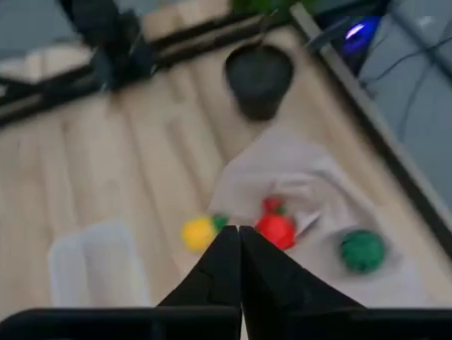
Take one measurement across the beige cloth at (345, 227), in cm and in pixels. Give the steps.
Real span ≈ 32.5 cm
Edges: (235, 159), (417, 272)
Span in the image = sqrt((417 - 235)^2 + (272 - 159)^2) = 214 px
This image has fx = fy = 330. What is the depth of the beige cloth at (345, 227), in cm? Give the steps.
Depth = focal length * real span / span in the image = 330 * 32.5 / 214 = 50.1 cm
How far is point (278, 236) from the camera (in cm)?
47.3
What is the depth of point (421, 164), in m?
1.444
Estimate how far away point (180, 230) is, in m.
0.541
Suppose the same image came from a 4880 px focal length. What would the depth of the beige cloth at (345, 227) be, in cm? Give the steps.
Depth = focal length * real span / span in the image = 4880 * 32.5 / 214 = 741.1 cm
